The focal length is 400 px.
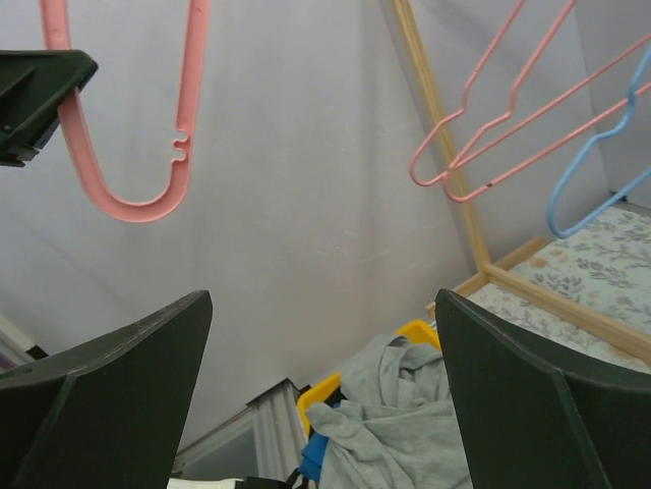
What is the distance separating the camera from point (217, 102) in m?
0.577

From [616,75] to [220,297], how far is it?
75.3 centimetres

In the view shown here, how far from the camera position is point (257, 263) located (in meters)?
0.682

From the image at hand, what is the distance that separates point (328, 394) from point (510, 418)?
58.8 cm

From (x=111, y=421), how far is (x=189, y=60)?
275 millimetres

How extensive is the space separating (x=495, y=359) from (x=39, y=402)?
92 mm

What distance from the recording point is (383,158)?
2.178ft

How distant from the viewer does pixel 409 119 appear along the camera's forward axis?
0.648 metres

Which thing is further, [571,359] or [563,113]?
[563,113]

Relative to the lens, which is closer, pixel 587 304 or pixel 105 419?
pixel 105 419

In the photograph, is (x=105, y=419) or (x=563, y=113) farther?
(x=563, y=113)

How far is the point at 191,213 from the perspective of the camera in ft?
2.053

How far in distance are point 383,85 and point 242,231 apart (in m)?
0.322

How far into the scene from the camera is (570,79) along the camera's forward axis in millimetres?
685

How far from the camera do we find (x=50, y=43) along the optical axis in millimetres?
263

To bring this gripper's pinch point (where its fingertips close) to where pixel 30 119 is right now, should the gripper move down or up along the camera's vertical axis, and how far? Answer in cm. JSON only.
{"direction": "up", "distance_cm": 10.3}

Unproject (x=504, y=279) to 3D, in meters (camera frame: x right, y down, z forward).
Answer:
(0.318, 0.055, 0.711)

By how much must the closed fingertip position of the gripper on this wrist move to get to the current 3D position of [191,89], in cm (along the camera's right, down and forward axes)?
(-9.8, -13.7, 14.5)

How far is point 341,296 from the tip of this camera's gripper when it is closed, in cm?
60.1

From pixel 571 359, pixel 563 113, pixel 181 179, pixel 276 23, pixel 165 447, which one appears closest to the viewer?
pixel 571 359

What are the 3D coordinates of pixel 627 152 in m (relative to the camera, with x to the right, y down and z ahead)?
(0.537, -0.172, 0.704)

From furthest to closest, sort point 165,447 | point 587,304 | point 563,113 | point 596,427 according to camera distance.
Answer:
point 563,113, point 587,304, point 165,447, point 596,427

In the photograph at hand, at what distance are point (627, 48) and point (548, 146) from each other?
17.6 cm

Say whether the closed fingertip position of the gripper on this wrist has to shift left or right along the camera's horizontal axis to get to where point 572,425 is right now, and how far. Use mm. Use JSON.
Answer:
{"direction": "right", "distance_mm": 43}

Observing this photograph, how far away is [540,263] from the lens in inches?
28.34

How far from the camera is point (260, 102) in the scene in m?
0.590

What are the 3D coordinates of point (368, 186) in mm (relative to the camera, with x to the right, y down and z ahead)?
(72, -105, 677)
